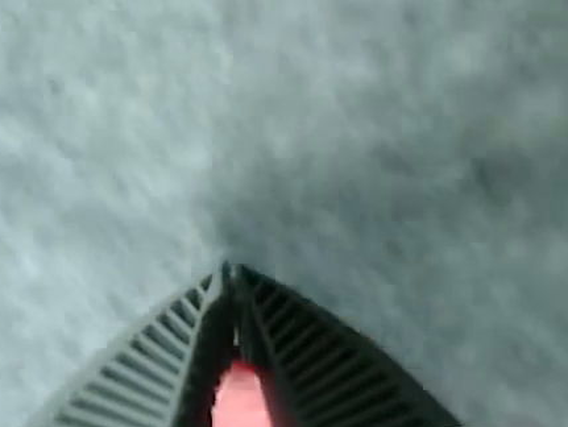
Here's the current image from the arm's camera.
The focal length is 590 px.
Is it more than 4.7 cm from the camera to the spot at pixel (x=86, y=61)? Return a boolean.

True

Straight-line distance, the spot at pixel (x=227, y=142) to the spot at pixel (x=401, y=216)? (in centimeters)

3.6

How far do you reckon the spot at pixel (x=23, y=96) is from the spot at pixel (x=289, y=349)? (in centimeters)

7.3

Distance from camera to the spot at pixel (x=401, y=216): does it exceed 20 cm? Return a boolean.

False

dist the spot at pixel (x=349, y=32) to the spot at pixel (x=252, y=248)? (in centimeters)

4.5

What depth does the camera see the spot at pixel (x=289, y=349) at? (in centimeters)

10.0

Is the spot at pixel (x=23, y=96) more distant from the camera than 27 cm? Return a boolean.

False

